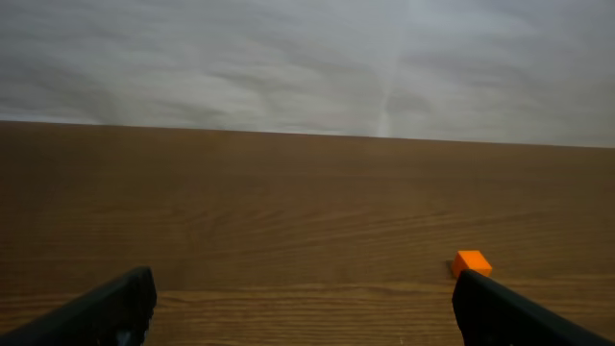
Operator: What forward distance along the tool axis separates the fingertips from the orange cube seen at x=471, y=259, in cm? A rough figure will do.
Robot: 20
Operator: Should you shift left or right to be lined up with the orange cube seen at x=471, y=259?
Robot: right
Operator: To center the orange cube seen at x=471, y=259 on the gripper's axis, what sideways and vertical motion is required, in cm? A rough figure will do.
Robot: right 17, down 16
